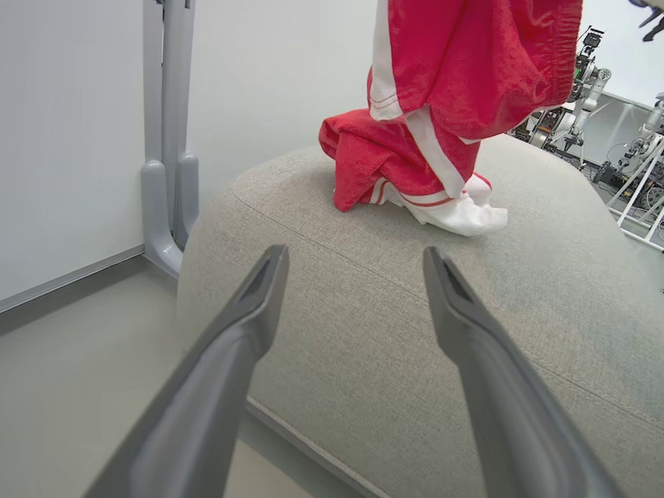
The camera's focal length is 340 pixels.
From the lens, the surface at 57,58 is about 15.0 in away.
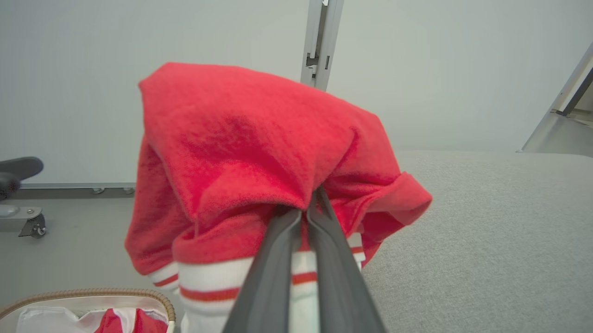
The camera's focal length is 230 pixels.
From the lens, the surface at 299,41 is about 23.2 in away.
